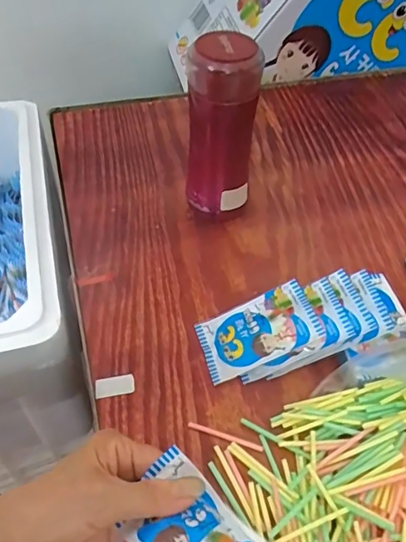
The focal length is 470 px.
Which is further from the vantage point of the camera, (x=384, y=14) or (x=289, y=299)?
(x=384, y=14)

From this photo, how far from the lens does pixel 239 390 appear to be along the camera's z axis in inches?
15.95

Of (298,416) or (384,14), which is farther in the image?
(384,14)

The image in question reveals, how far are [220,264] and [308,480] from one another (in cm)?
22.1

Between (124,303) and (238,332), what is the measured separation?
0.380 feet

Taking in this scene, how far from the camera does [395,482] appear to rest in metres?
0.339

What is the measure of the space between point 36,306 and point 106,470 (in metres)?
0.192

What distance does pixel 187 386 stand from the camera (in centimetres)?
40.5

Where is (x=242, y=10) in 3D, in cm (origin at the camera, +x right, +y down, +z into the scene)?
(6.0, -39.4, 71.7)

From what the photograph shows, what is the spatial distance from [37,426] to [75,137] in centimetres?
36.1

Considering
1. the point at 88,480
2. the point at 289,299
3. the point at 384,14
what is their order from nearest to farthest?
the point at 88,480, the point at 289,299, the point at 384,14

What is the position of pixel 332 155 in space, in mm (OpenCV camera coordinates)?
(170, -151, 620)

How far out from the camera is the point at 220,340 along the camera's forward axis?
42.8cm

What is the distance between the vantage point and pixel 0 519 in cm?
26.8

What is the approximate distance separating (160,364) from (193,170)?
8.14 inches

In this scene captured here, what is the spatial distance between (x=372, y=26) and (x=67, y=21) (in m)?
0.446

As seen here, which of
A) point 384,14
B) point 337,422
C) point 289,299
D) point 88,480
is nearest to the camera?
point 88,480

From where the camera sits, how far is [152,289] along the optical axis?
0.471 meters

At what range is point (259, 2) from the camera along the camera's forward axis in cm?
69.0

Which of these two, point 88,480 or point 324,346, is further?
point 324,346

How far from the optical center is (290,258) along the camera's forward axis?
502 mm

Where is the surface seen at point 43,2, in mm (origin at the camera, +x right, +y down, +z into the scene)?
(-185, -312, 555)

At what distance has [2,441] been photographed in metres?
0.522
